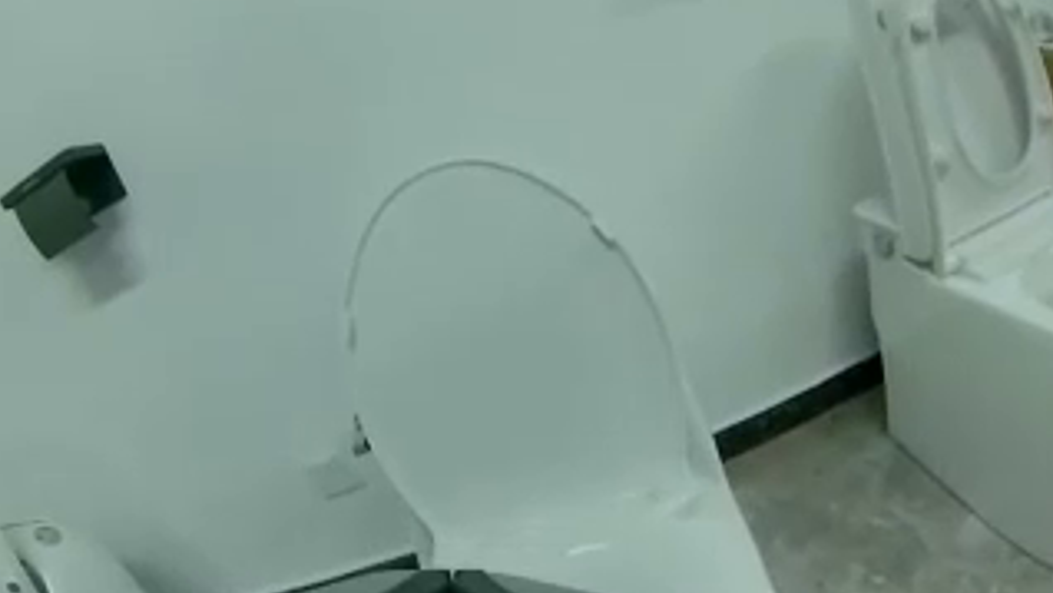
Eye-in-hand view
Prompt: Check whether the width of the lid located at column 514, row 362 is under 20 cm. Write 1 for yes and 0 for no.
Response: 0

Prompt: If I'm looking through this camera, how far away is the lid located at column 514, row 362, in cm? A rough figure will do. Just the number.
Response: 53

